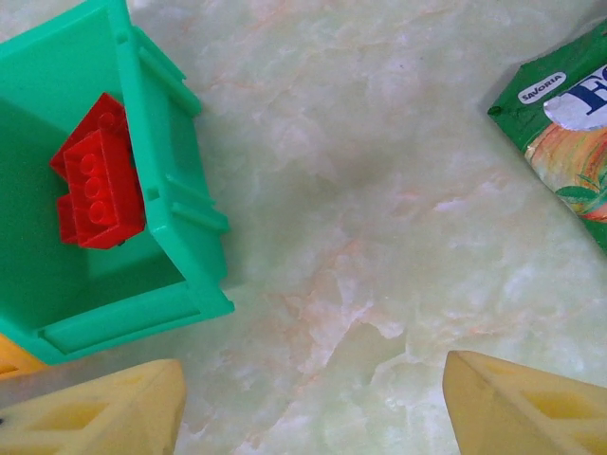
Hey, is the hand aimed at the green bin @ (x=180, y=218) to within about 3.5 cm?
No.

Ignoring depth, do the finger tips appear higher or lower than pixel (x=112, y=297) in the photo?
Lower.

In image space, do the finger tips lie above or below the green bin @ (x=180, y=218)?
Below.

